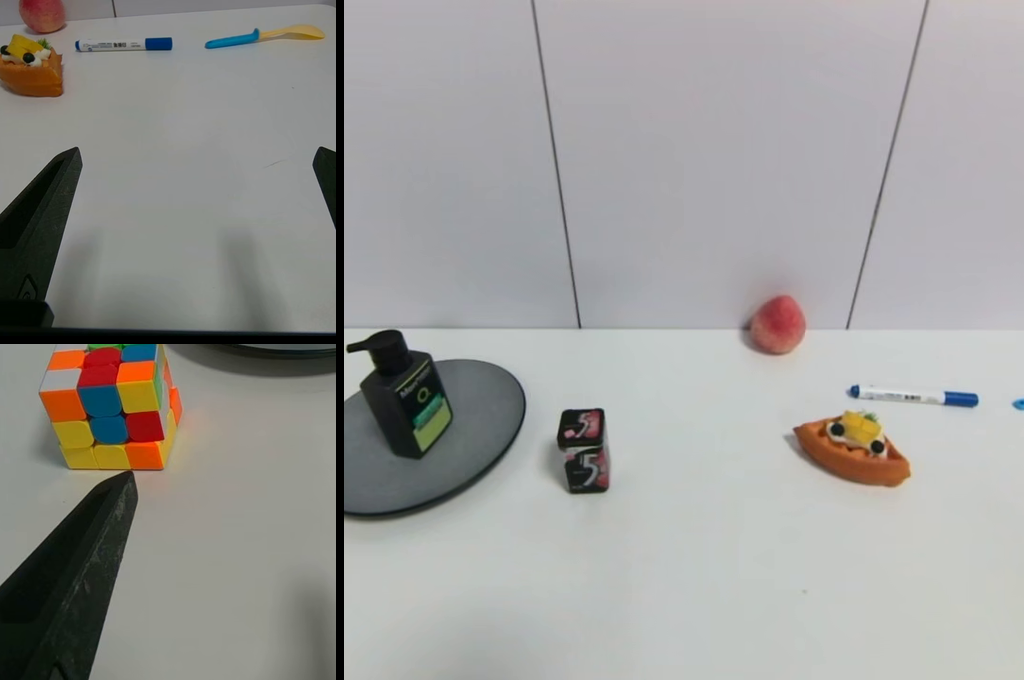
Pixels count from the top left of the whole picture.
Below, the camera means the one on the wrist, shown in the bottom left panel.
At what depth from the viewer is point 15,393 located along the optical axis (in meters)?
0.353

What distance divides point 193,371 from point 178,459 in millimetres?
93

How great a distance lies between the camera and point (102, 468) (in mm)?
276

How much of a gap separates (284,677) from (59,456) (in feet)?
0.618

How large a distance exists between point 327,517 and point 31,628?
177mm

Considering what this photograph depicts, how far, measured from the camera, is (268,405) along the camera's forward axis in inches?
11.43

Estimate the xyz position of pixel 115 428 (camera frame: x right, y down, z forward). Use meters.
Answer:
(-0.026, -0.044, 0.252)

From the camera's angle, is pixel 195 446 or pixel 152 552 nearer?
pixel 152 552

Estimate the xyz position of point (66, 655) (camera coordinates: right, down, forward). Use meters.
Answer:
(-0.016, 0.024, 0.083)

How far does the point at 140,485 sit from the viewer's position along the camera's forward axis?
0.265 meters

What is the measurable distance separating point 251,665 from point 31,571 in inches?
4.77

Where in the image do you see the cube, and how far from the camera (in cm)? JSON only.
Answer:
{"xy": [110, 398], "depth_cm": 23.8}

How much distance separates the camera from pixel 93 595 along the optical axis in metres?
0.095

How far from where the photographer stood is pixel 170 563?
0.739ft

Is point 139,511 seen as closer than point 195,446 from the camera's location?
Yes

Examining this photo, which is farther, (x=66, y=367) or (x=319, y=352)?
(x=319, y=352)

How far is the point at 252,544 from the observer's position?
0.222 metres

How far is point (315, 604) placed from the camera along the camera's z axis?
0.194 m
